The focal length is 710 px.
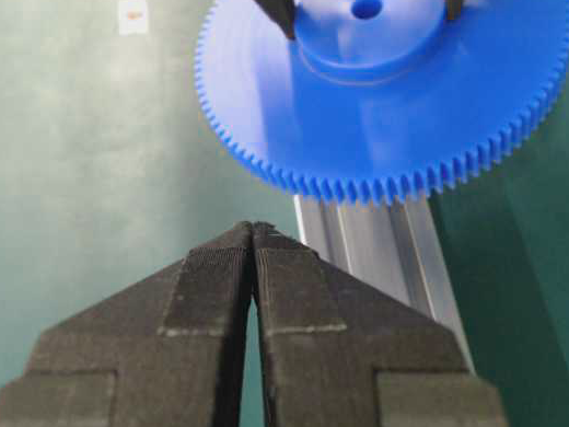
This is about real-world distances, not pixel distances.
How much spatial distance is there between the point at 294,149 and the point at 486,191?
163 mm

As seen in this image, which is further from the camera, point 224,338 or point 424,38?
point 424,38

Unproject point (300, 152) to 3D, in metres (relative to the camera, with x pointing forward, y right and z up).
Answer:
(0.218, 0.005, 0.019)

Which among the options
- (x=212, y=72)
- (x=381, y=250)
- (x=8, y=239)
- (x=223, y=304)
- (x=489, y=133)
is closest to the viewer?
(x=223, y=304)

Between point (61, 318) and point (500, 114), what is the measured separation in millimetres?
228

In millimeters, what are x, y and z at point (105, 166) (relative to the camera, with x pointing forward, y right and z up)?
(382, -97, 25)

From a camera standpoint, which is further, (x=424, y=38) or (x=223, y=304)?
(x=424, y=38)

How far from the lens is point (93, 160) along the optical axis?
38.5 cm

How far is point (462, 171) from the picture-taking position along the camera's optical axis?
20.5cm

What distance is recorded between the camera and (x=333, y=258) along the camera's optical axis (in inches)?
12.69

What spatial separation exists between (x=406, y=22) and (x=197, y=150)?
18.4 cm

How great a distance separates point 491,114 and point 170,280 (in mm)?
124

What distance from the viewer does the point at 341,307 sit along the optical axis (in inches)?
4.12

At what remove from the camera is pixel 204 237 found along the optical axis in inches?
13.87

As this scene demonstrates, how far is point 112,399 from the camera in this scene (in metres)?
0.078

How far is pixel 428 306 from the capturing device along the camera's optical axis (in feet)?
1.004

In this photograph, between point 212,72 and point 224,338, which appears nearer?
point 224,338

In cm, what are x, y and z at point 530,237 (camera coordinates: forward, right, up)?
(33.5, 11.5, -1.1)

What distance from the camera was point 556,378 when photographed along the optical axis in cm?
30.0

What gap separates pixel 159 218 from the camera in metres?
0.361

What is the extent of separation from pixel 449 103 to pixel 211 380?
148 millimetres

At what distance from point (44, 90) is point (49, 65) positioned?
2.0 cm

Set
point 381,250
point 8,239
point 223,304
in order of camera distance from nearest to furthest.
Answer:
point 223,304 < point 381,250 < point 8,239
